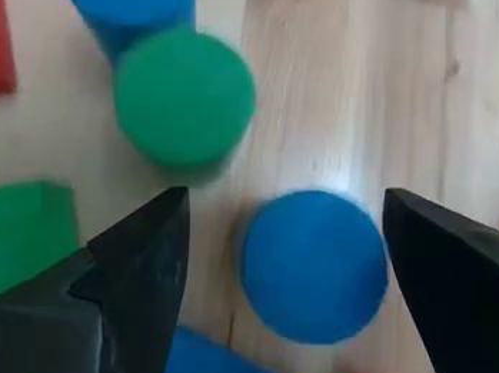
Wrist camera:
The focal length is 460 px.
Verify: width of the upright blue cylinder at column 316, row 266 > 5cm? no
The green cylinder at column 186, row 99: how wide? 3.1cm
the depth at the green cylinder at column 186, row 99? 9.9cm
